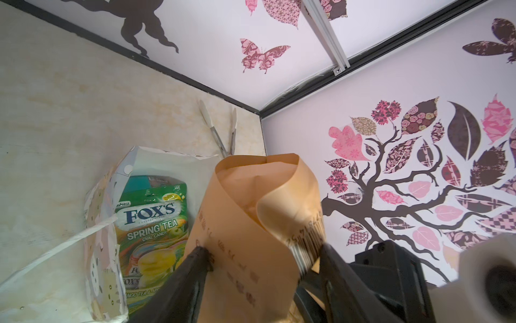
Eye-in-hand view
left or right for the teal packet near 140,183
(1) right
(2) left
(2) left

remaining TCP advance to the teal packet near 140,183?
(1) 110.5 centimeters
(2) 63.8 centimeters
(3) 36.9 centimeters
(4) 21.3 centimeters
(4) 21.3 centimeters

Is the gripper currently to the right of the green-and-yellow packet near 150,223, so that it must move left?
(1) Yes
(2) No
(1) Yes

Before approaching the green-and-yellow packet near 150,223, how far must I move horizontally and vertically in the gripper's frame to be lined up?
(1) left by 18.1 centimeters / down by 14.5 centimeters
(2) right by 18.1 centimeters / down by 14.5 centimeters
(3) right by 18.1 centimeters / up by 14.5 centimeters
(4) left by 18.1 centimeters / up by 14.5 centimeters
(1) left by 18.1 centimeters / down by 14.5 centimeters

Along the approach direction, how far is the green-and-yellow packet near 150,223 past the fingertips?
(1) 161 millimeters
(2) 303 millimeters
(1) 161 millimeters

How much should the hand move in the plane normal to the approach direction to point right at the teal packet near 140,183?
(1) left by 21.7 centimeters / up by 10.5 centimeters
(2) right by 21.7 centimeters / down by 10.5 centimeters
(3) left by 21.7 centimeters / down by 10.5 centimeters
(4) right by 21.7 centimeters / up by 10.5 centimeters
(3) left by 21.7 centimeters / down by 10.5 centimeters

